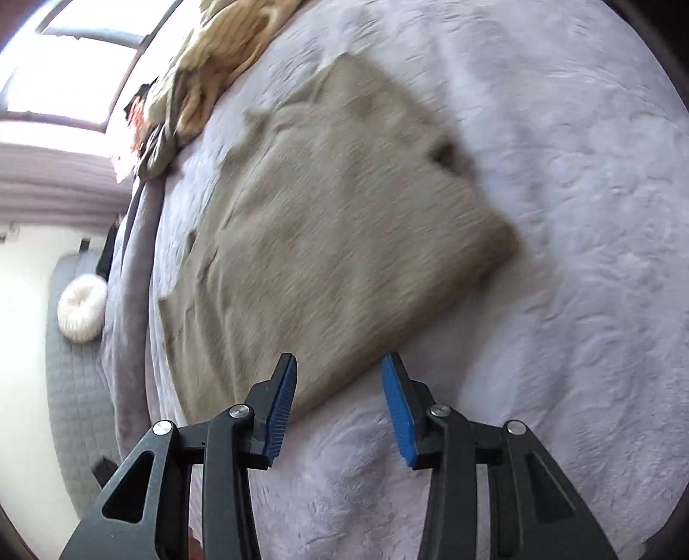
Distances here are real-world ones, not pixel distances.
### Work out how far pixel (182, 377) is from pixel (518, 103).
47.6 cm.

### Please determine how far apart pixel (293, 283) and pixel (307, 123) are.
13.8 cm.

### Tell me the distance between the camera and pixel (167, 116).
36.7 cm.

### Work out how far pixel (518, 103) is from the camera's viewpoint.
9.6 cm.

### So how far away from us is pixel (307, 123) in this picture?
19.3 cm.

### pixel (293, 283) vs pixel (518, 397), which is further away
Pixel (293, 283).

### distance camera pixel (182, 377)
33.5 cm.

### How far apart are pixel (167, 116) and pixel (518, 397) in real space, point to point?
65.5 cm.

